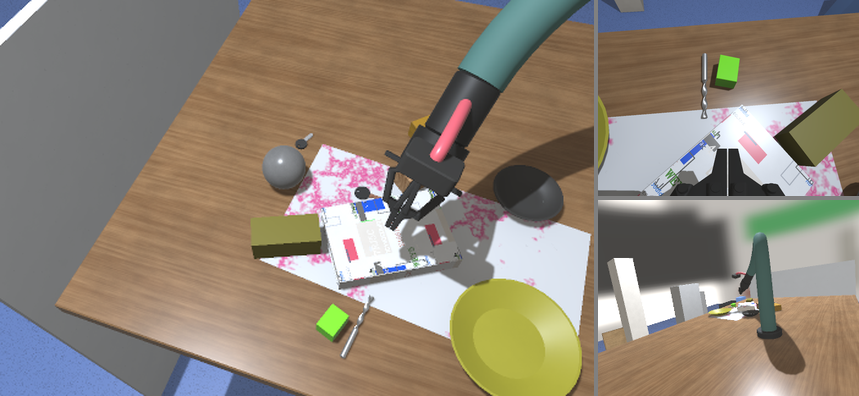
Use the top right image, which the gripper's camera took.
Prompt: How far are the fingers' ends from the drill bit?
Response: Approx. 5.5 inches

